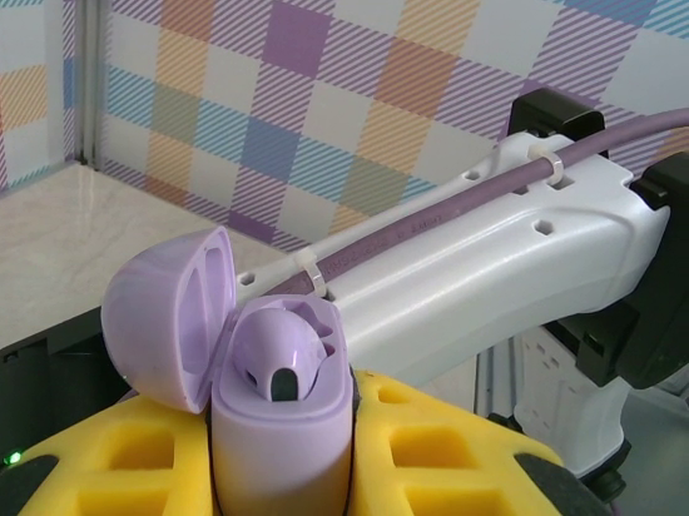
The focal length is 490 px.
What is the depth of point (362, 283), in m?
0.150
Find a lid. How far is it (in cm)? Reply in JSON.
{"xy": [169, 299], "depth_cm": 7.3}
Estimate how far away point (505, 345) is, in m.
0.699
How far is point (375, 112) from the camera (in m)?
0.700
